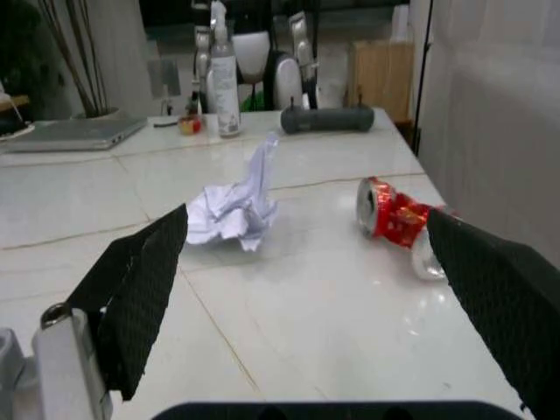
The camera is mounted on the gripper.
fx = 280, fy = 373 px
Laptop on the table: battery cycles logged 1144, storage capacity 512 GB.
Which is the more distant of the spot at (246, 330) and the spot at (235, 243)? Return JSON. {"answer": "spot at (235, 243)"}
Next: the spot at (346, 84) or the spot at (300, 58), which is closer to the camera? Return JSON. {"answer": "spot at (300, 58)"}
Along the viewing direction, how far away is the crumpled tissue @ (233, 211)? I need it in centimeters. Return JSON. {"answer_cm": 35.2}
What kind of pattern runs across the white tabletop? The tabletop has thin golden-brown vein lines running across it, like marble.
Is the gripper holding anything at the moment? No, the gripper's jaws are open and not holding anything.
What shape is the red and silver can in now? It is a crushed cylinder, crumpled in the middle and lying on its side.
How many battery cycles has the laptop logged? The laptop has logged 1144 battery cycles.
